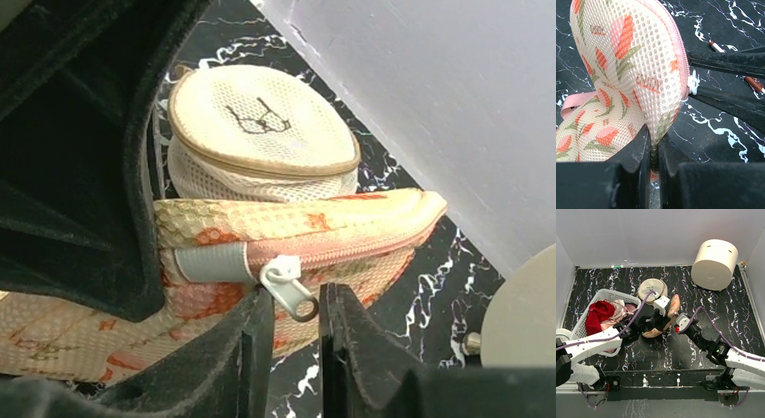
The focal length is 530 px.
The range from the camera to the spot at column 267, row 299 is 13.5 cm.
Seen from the camera, the spot at column 32, row 324 lies at a depth of 17.2 cm.
Comparing the spot at column 462, row 217 and the spot at column 39, row 358, the more distant object is the spot at column 462, row 217.
